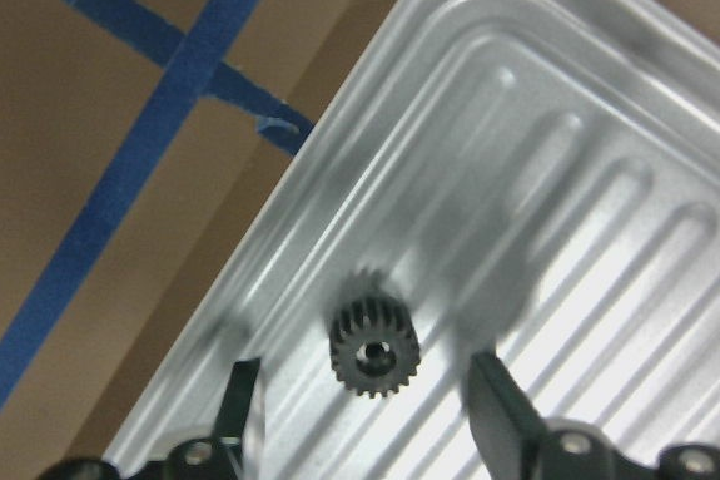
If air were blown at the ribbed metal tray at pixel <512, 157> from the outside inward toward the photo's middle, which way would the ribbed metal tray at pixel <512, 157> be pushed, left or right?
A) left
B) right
A)
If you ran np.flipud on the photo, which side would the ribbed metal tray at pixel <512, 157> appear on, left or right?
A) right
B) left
A)
